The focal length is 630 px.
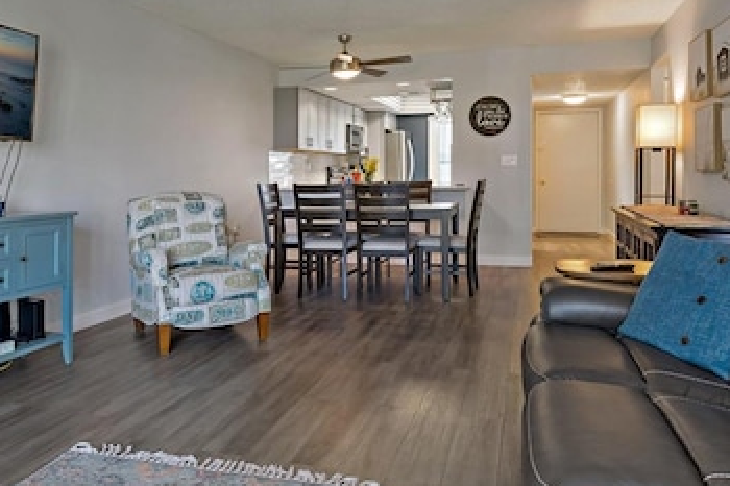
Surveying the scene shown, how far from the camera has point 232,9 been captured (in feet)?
16.4

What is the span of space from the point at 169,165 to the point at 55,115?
53.9 inches

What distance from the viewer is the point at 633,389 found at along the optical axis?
185cm

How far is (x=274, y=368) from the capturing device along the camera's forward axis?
3486mm

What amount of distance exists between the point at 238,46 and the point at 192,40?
89 cm

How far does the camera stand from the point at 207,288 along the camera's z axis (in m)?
3.75

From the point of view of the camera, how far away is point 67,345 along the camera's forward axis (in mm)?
3536

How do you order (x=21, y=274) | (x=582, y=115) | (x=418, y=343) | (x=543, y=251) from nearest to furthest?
(x=21, y=274) < (x=418, y=343) < (x=543, y=251) < (x=582, y=115)

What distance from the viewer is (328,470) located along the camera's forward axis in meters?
2.31

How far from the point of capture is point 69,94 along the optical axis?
416 centimetres

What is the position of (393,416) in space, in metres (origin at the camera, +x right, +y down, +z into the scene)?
(0.11, 0.74, 2.83)

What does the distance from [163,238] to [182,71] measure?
215 cm

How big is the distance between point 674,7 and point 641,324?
13.4ft

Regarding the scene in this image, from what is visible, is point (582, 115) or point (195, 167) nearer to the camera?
point (195, 167)

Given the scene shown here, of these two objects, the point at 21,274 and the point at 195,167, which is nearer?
the point at 21,274

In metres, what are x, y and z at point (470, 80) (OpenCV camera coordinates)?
(1.19, -1.87, 7.18)

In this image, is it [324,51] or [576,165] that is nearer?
[324,51]

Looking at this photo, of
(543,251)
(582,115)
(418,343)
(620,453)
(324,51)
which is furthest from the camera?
(582,115)

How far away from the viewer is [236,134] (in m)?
6.61

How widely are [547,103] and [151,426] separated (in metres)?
8.93

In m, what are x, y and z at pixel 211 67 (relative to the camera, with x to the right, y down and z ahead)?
(-1.52, -1.73, 6.03)

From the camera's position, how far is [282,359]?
3637 mm

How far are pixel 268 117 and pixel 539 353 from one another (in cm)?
585
